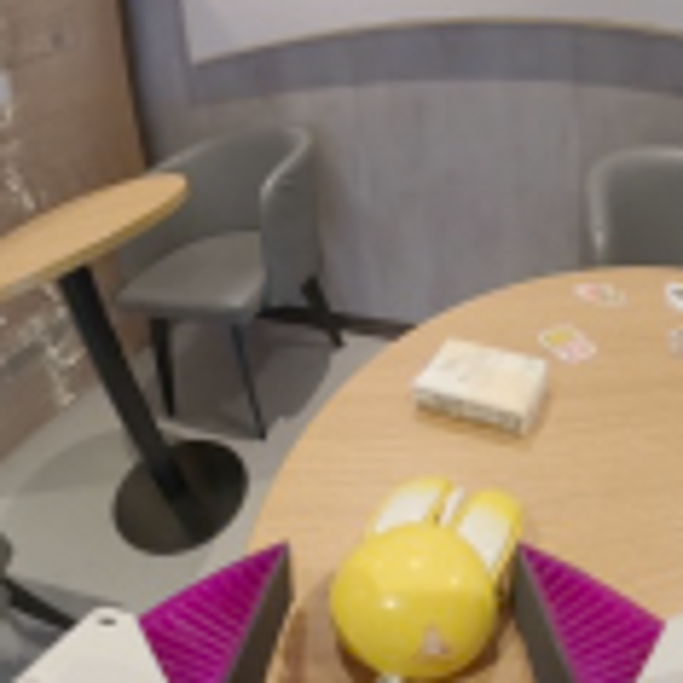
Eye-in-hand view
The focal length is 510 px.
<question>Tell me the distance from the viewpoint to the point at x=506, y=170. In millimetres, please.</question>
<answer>Around 1246mm.</answer>
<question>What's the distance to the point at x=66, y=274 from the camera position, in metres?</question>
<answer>Around 0.902m.</answer>
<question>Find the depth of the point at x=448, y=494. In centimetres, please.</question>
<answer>Around 19.6cm.</answer>
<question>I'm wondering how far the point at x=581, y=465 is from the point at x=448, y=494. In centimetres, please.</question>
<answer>Around 8.1cm.</answer>
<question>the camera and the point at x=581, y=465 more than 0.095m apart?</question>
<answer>Yes.</answer>
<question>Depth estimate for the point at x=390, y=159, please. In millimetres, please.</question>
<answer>Around 1394mm.</answer>
